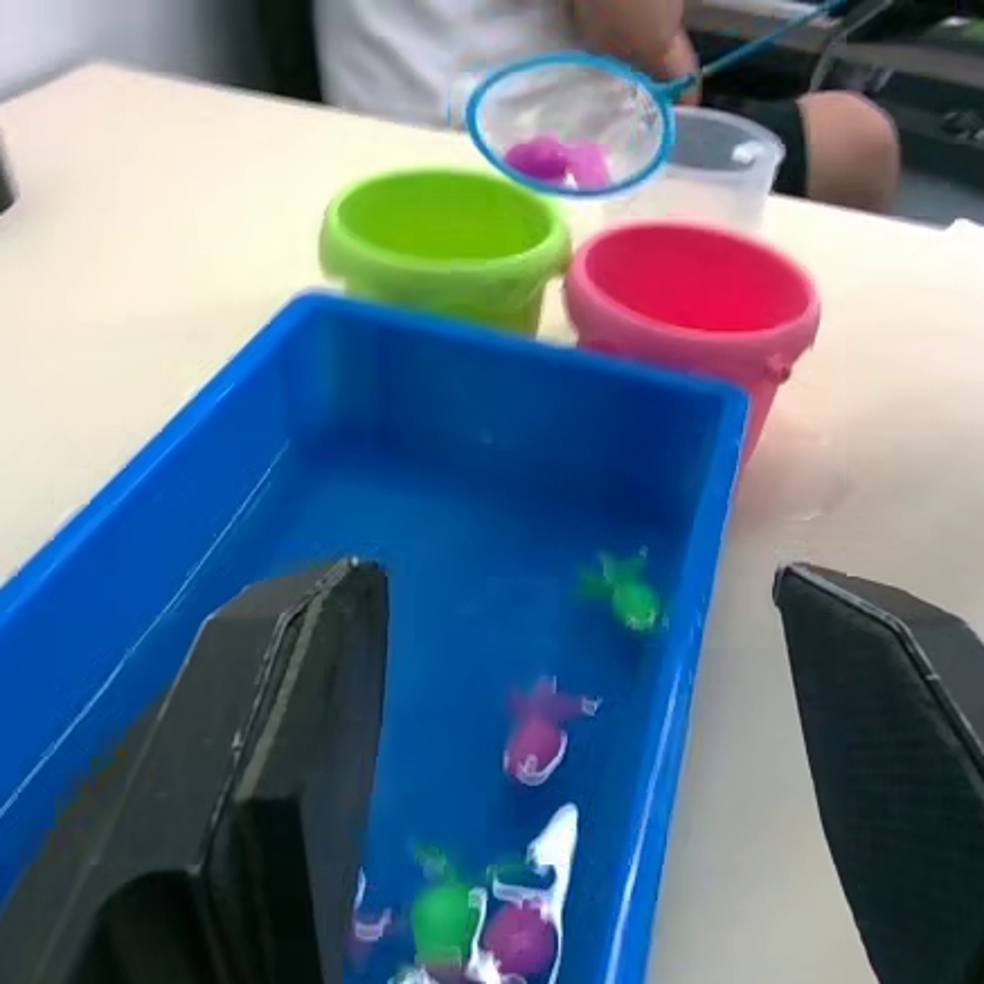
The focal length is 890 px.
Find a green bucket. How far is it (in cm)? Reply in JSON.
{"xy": [451, 242], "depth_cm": 46.3}
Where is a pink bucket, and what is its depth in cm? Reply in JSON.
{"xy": [676, 293], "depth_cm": 44.2}
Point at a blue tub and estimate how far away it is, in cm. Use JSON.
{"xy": [370, 417], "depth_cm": 38.9}
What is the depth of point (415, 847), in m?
0.261
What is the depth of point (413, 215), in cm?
45.4
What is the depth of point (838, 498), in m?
0.437
